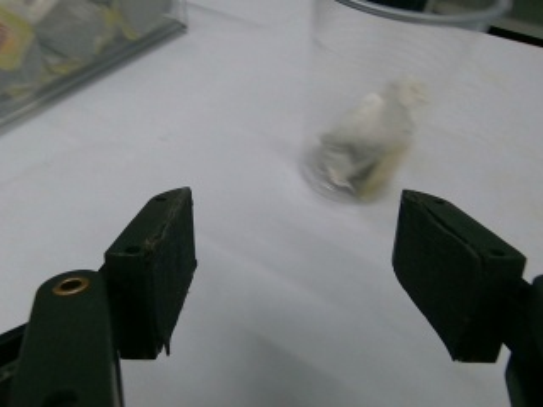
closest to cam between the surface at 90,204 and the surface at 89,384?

The surface at 89,384

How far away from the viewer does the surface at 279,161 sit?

20.4cm

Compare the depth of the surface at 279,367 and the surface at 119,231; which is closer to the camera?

The surface at 279,367

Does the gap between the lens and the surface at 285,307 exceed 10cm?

Yep

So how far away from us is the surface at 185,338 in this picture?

13.4cm

